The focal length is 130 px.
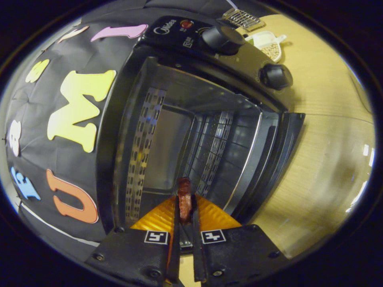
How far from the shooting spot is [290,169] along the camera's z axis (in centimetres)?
12.4

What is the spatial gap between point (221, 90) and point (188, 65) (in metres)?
0.053

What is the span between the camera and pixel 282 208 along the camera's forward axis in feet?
0.363

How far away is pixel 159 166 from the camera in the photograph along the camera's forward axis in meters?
0.290

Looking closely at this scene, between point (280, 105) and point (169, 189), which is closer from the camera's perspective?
point (280, 105)

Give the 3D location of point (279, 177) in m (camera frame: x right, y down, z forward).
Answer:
(0.105, 0.046, 0.121)

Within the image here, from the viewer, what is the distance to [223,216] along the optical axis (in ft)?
0.286

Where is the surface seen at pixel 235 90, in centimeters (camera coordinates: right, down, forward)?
(4.5, -6.2, 11.5)

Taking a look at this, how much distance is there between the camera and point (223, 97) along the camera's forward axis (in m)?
0.143

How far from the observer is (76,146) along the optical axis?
0.256m

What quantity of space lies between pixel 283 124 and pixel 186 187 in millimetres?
137

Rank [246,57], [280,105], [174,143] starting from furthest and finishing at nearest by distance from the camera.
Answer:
[174,143] → [280,105] → [246,57]

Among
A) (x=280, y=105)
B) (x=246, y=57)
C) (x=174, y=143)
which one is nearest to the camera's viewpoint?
(x=246, y=57)

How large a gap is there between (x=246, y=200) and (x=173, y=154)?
0.676 feet

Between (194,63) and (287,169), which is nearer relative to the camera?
(194,63)

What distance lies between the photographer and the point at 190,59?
80 millimetres

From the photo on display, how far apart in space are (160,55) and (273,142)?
14.8cm

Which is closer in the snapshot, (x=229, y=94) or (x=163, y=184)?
(x=229, y=94)

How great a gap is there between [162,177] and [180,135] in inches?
4.95

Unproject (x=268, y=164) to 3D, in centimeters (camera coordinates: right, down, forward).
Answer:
(8.8, 2.7, 12.5)

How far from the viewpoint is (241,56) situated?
0.265 feet

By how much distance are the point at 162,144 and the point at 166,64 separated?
21.6cm

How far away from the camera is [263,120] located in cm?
13.5
